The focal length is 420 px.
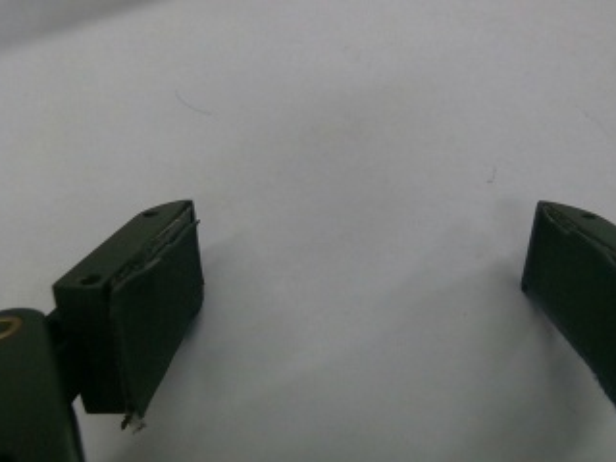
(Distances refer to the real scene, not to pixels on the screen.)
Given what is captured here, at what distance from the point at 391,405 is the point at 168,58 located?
12.6 centimetres

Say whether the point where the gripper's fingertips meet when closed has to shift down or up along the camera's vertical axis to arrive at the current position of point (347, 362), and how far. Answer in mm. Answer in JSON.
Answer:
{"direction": "down", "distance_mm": 23}

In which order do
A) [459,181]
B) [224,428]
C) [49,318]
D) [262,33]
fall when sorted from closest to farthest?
[49,318] → [224,428] → [459,181] → [262,33]

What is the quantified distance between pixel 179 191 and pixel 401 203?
2.42 inches

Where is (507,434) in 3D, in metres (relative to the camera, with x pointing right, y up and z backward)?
(0.044, -0.045, -0.088)

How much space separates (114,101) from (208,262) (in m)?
0.065

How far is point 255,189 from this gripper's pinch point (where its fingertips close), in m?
0.038

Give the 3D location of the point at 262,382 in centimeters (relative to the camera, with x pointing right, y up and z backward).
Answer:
(-1.0, -3.4, -9.6)

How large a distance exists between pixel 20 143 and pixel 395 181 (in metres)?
0.111

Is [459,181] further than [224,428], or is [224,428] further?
[459,181]

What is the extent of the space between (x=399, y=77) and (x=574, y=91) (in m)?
0.057

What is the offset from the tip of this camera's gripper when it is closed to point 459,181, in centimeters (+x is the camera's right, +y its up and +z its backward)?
(2.5, 2.1, -0.3)

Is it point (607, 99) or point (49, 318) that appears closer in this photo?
point (49, 318)

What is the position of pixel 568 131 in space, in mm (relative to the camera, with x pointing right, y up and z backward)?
(80, 30, -122)

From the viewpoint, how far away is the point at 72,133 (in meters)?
0.130

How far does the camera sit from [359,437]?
0.294 feet

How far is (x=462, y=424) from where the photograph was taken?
0.294 ft

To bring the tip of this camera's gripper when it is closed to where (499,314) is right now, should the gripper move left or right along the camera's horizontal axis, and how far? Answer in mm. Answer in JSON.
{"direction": "right", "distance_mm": 29}

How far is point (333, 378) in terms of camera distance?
9.5 cm

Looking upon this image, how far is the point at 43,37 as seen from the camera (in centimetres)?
14.8

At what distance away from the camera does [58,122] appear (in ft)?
0.432

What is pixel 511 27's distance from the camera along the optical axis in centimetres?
14.1

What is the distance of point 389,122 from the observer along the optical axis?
0.413ft

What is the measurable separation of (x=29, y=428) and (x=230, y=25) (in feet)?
0.445

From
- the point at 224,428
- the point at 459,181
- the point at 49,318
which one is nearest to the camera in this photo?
the point at 49,318

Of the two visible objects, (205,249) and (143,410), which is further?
(205,249)

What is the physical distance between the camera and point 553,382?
92 mm
